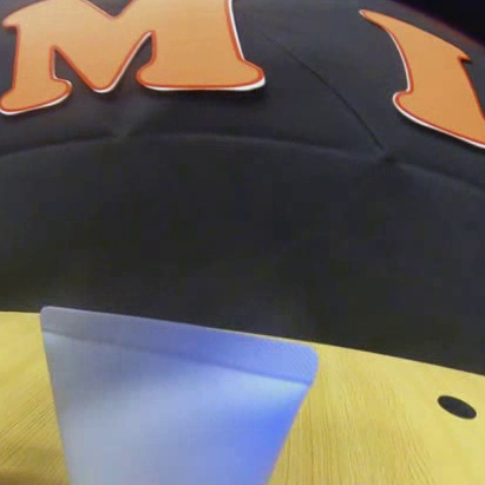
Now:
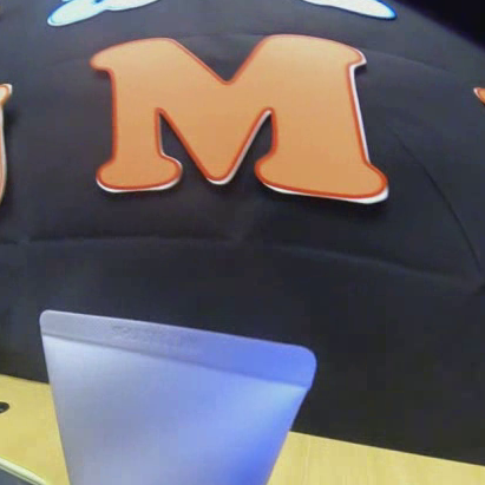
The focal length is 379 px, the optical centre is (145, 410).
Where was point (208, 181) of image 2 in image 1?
[94, 91]
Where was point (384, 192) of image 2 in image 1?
[261, 81]
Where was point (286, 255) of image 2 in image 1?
[171, 144]
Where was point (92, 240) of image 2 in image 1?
out of view
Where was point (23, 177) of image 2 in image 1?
out of view
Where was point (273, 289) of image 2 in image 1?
[162, 177]
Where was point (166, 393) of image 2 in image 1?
moved
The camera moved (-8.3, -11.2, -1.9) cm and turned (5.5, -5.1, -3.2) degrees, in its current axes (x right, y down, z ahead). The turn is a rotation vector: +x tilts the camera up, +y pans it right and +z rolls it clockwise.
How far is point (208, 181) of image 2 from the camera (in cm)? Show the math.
Same point in image 1: (94, 91)
Lens distortion: too large to triangulate
Depth by eye ≈ 37.1 cm
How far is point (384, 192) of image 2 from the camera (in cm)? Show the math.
Same point in image 1: (261, 81)
Lens distortion: too large to triangulate
Depth by eye ≈ 28.7 cm
